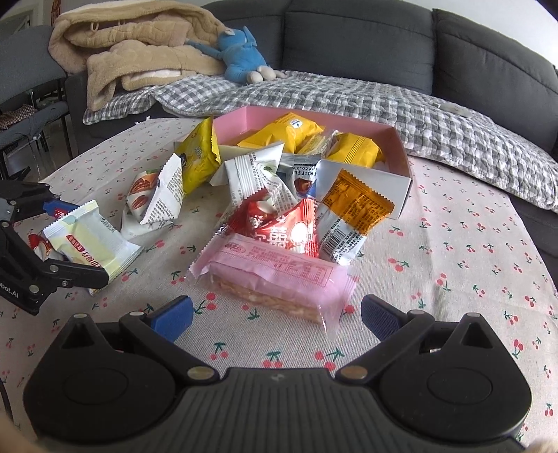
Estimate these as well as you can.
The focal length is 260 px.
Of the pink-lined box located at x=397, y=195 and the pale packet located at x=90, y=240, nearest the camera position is the pale packet.
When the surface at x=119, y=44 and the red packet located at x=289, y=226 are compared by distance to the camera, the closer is the red packet located at x=289, y=226.
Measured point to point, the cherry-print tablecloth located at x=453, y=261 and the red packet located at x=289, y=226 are 15 cm apart.
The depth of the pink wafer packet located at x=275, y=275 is 15 cm.
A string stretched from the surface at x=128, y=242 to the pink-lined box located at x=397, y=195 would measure 24 cm.
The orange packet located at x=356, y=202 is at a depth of 18 cm.
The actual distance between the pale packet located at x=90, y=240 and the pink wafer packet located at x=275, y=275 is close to 16 cm.
